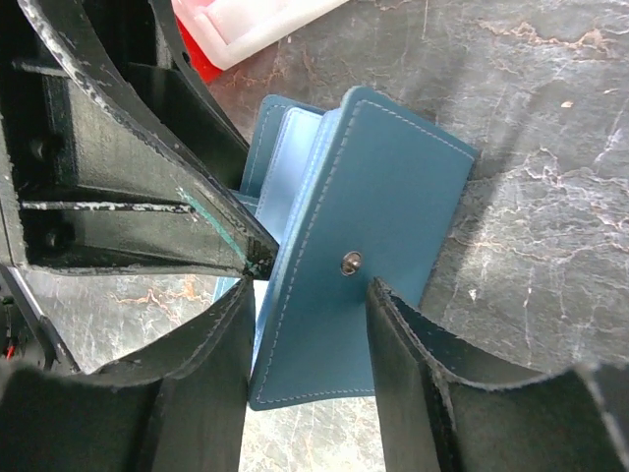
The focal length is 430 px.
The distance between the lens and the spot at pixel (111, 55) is 6 inches.
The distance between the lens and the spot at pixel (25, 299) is 18 inches.
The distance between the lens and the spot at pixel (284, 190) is 6 inches.
